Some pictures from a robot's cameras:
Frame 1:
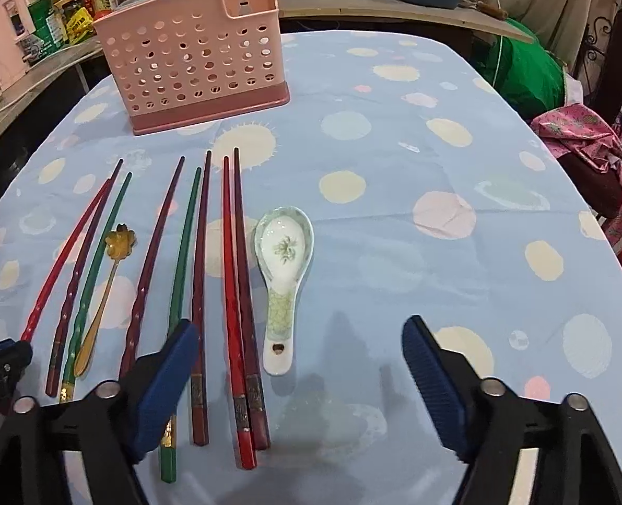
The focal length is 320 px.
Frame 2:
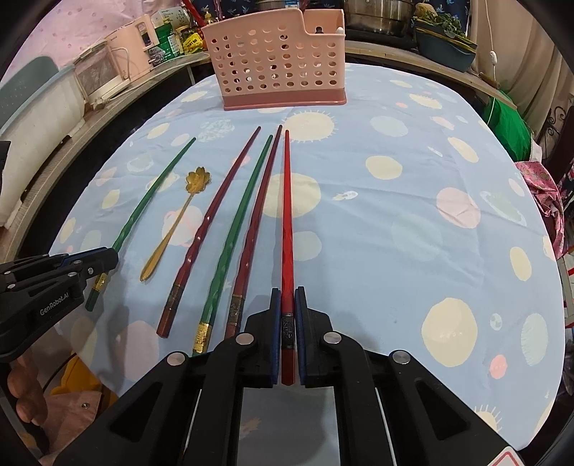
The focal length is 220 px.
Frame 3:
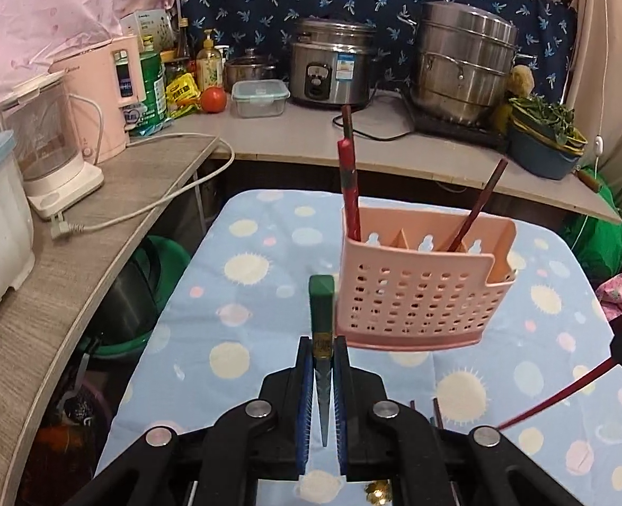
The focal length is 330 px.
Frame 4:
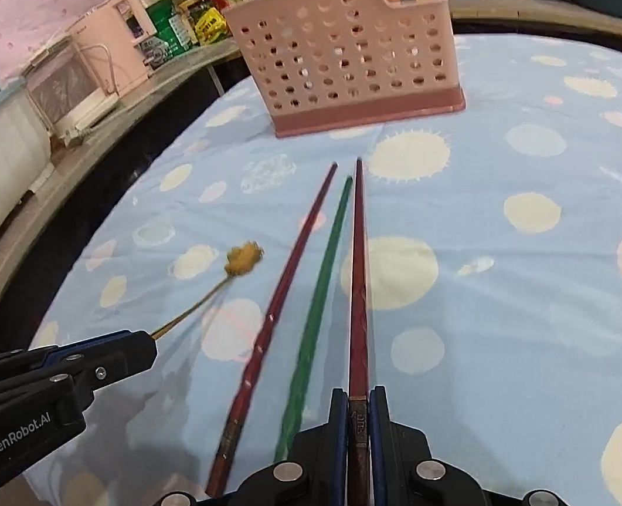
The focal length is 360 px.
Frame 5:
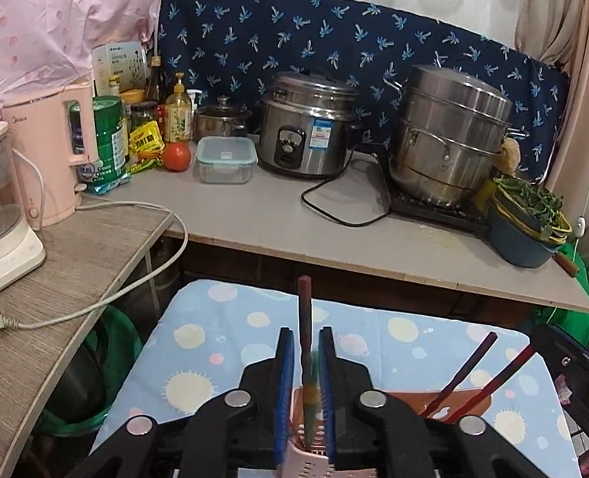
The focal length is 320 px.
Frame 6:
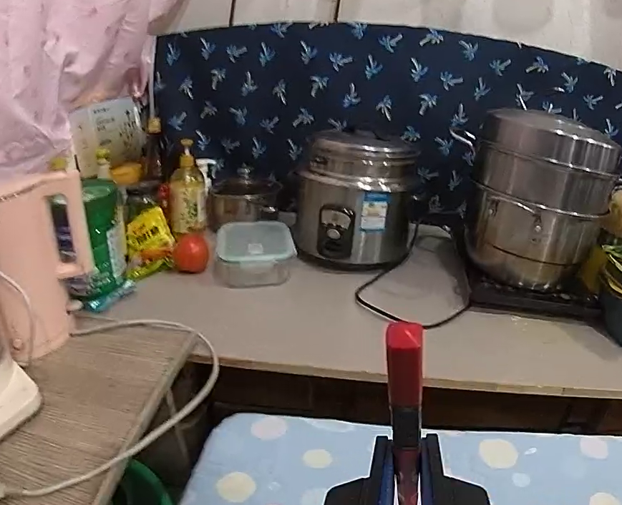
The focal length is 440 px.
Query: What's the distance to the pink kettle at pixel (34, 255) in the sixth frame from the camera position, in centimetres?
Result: Looks like 53 centimeters.
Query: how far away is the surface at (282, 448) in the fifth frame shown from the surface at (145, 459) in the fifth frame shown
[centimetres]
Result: My estimate is 3 centimeters.
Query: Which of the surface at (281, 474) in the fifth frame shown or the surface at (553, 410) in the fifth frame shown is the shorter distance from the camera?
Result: That's the surface at (281, 474) in the fifth frame shown.
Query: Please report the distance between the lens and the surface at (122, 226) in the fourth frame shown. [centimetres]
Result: It's about 36 centimeters away.
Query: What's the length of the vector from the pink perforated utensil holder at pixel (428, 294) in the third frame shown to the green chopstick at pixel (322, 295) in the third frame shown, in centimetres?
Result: I get 23 centimeters.
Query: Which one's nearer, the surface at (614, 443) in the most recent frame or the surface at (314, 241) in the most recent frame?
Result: The surface at (614, 443) in the most recent frame is in front.
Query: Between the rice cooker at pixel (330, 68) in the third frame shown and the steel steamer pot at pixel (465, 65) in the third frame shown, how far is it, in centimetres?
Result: That's roughly 35 centimeters.
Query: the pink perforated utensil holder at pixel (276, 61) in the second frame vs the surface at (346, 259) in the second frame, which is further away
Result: The pink perforated utensil holder at pixel (276, 61) in the second frame is further.
